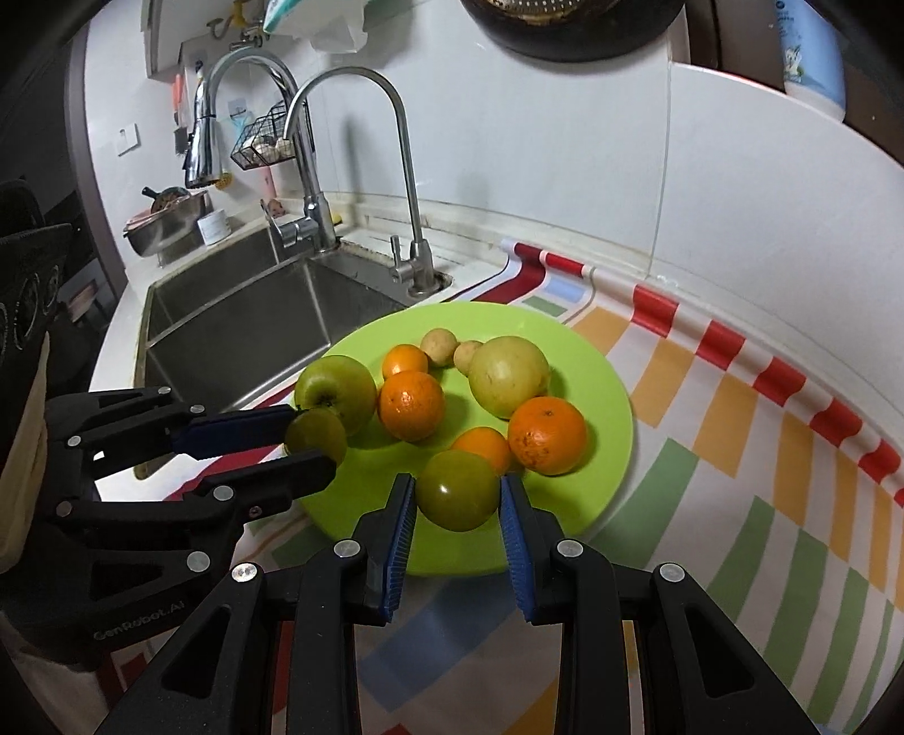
### Robot gripper fingers open to 20 millimetres: is the small orange @ (x=547, y=432) narrow enough to fit between them? True or false?
false

### Direction check: does moving the pale round fruit @ (x=509, y=371) to the yellow-green fruit @ (x=318, y=427) mean going left or right in the image?
left

### Camera-relative depth: does the green plate @ (x=585, y=379) move closer or farther to get to the yellow-green fruit @ (x=318, y=427)?
closer

### The green plate @ (x=585, y=379) is fixed in place; which horizontal direction should the yellow-green fruit @ (x=318, y=427) be shifted to reach it?
right

### Across the image, toward the yellow-green fruit @ (x=318, y=427), which way does the small orange @ (x=547, y=432) need to go? Left or right?
left

